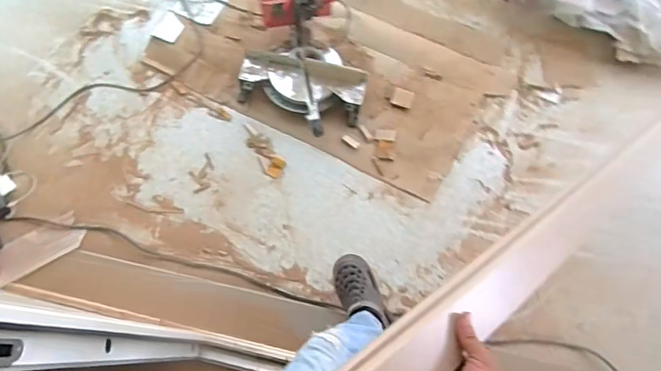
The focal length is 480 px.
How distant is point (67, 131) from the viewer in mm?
1550

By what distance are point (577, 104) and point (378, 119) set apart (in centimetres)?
67.7

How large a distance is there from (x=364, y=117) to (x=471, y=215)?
0.469 meters

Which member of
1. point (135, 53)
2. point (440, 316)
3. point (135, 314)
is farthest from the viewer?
point (135, 53)

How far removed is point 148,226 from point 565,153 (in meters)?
1.322

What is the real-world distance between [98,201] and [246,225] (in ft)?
1.602

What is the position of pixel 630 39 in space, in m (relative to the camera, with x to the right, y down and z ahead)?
(0.931, -0.456, 1.548)

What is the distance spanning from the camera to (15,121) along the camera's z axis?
153.1 cm

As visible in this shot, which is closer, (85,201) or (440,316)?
(440,316)

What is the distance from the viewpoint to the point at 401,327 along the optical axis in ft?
1.918

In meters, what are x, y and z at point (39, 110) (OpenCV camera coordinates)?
(-0.978, -0.253, 1.554)

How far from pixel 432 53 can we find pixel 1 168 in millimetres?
1459

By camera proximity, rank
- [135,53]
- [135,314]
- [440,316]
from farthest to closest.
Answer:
1. [135,53]
2. [135,314]
3. [440,316]

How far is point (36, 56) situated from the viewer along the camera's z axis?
158.1cm

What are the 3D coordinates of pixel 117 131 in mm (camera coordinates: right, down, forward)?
(-717, -182, 1568)

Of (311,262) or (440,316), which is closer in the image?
(440,316)

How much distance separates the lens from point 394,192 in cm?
156.2

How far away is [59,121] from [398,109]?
1.136 m

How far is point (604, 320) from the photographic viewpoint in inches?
58.05

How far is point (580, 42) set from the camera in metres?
1.659

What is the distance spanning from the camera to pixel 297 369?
2.716ft

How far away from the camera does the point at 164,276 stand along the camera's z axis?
4.898 feet
